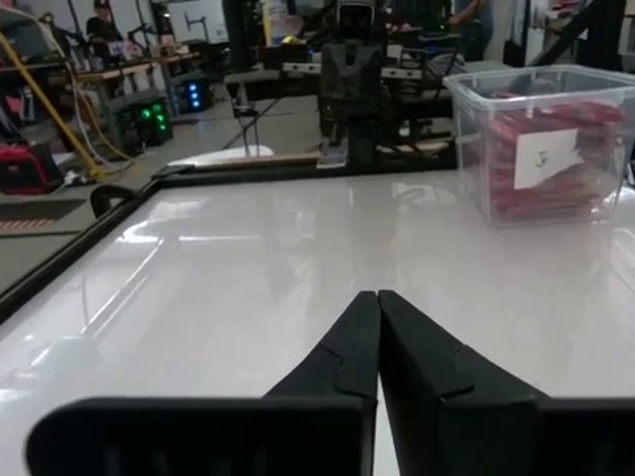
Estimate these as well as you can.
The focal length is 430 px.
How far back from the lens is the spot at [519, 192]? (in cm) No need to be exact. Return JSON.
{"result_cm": 47}
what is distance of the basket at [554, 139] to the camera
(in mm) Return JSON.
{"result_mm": 430}
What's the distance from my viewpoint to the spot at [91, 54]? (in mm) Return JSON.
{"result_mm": 4237}
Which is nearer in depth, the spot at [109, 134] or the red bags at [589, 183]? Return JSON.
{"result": "red bags at [589, 183]"}
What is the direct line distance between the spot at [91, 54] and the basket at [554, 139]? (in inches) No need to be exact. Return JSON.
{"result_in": 189}
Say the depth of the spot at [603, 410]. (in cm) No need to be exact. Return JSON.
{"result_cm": 3}
